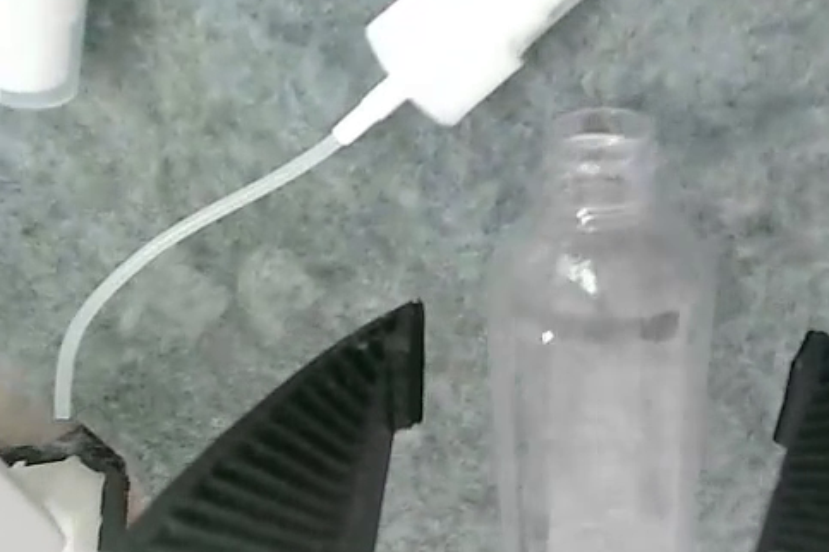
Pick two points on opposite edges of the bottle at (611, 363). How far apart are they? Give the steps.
True size ≈ 4.8 cm
Endpoints: (491, 363), (706, 363)
Size in the image = 706 - 491 = 215 px
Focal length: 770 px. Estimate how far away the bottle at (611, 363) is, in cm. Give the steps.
Distance from the camera = focal length × true size / size in the image = 770 × 4.8 / 215 = 17.2 cm
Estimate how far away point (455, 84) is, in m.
0.134
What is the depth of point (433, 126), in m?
0.155
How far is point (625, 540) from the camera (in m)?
0.189
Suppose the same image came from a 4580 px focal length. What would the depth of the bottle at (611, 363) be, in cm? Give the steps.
Distance from the camera = focal length × true size / size in the image = 4580 × 4.8 / 215 = 102.3 cm
